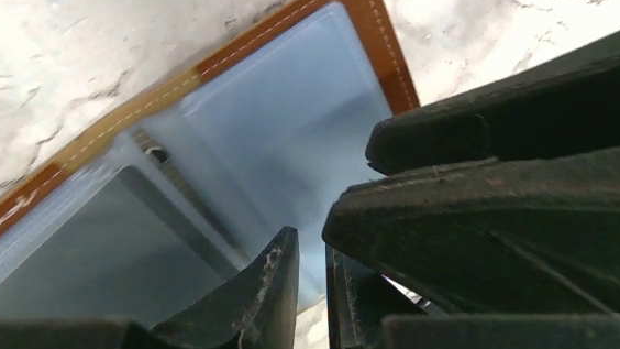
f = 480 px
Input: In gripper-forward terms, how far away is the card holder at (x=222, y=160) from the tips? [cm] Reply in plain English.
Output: The forward offset of the card holder at (x=222, y=160) from the gripper's fingertips along the approach axis is 1.4 cm.
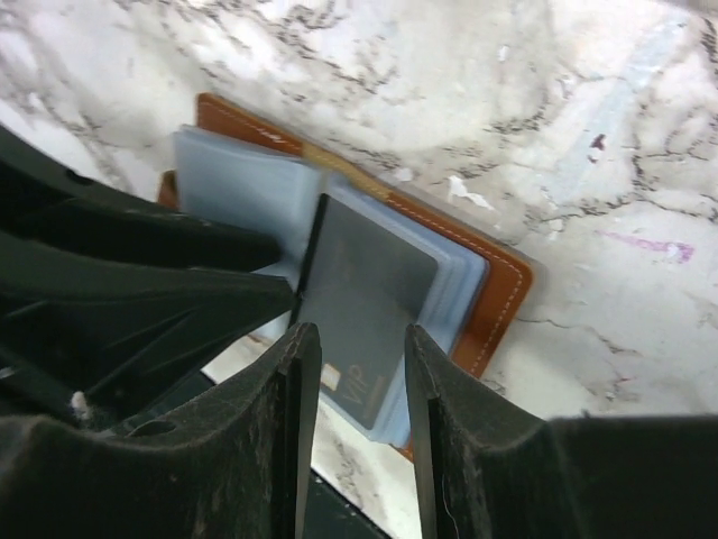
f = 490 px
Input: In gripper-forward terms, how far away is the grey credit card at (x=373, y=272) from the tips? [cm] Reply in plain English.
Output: The forward offset of the grey credit card at (x=373, y=272) from the gripper's fingertips along the approach axis is 3.4 cm.
